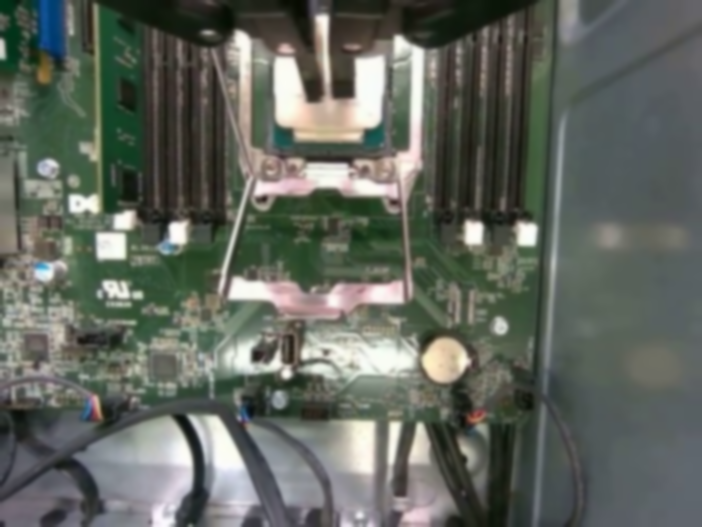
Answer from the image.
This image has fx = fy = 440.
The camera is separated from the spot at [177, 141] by 17.9 cm.
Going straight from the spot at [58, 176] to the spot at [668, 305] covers 22.6 cm.
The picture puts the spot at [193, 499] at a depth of 20.2 cm.
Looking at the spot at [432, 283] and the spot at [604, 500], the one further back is the spot at [432, 283].
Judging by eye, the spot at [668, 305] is 11.0 cm from the camera.
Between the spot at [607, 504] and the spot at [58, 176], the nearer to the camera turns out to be the spot at [607, 504].
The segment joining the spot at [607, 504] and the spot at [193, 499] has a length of 17.2 cm.
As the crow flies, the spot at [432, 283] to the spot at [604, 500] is 9.4 cm.
